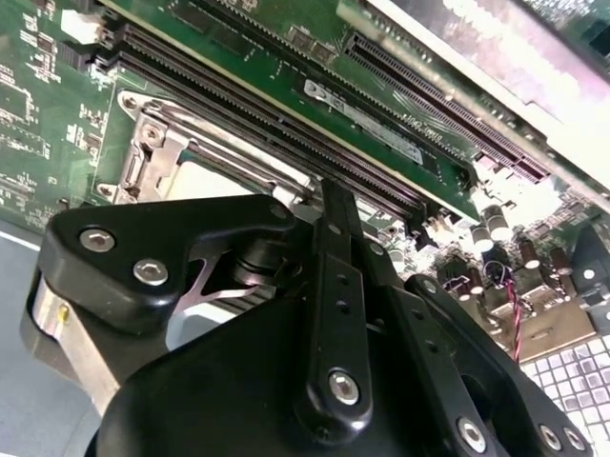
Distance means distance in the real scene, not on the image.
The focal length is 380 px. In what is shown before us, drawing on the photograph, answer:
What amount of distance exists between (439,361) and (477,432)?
15 mm

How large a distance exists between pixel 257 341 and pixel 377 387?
25mm

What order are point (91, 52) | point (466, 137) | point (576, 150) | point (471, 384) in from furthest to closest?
1. point (466, 137)
2. point (91, 52)
3. point (471, 384)
4. point (576, 150)

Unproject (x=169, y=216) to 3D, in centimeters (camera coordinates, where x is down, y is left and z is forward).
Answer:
(-0.2, 3.1, 8.9)

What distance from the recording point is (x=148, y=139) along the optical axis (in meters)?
0.152

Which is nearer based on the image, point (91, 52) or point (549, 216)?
point (91, 52)

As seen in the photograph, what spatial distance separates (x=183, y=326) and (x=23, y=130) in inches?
5.31

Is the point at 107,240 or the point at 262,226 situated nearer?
the point at 107,240

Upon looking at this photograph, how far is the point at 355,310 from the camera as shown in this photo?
82 millimetres

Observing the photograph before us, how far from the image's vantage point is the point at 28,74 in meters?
0.145

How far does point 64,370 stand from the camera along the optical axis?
8.0cm

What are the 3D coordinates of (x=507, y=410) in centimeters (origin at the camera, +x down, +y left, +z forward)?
(4.1, -4.5, 8.3)

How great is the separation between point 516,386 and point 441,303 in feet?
0.099

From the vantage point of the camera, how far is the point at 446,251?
0.186 m

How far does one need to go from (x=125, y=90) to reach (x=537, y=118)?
138mm

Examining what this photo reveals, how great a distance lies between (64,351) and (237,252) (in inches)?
1.81

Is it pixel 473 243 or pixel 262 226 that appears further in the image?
pixel 473 243

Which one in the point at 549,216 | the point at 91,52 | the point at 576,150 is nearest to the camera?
the point at 576,150

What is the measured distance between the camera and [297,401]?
0.202 feet

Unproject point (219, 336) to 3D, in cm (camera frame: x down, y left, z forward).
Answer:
(2.0, 1.5, 6.9)

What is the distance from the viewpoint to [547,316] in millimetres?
181

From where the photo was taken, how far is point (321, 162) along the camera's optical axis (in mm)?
153

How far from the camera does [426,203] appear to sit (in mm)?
159
